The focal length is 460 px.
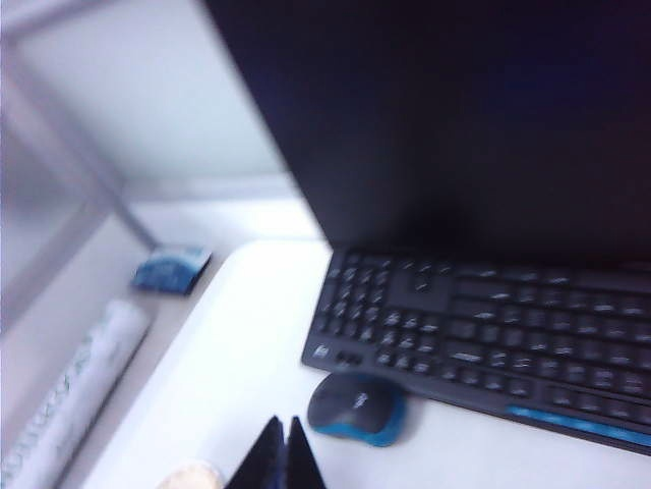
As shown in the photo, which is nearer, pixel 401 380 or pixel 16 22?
pixel 401 380

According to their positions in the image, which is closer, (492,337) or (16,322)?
(492,337)

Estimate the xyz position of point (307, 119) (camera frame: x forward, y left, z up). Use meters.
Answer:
(0.349, 0.018, 0.093)

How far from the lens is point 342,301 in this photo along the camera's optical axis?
488mm

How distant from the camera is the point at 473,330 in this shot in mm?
407

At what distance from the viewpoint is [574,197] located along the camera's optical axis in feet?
1.040

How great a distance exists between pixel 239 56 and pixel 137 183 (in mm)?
473

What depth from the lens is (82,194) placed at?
2.385 feet

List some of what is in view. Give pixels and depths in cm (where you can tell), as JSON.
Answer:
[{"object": "black keyboard", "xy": [489, 327], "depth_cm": 40.1}, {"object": "badminton", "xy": [188, 475]}, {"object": "black-and-blue mouse", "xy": [357, 406], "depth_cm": 40.6}]

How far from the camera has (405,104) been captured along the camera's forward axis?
0.305m

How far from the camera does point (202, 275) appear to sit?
0.760 meters

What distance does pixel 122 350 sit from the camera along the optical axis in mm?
660

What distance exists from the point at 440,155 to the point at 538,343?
0.579ft

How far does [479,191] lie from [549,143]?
0.065 metres

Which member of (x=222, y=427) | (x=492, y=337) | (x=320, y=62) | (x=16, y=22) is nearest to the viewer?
(x=320, y=62)

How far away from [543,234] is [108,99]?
0.535 meters

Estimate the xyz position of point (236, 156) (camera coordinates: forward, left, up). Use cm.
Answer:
(58.7, 12.0, 11.0)

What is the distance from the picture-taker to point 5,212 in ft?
2.100
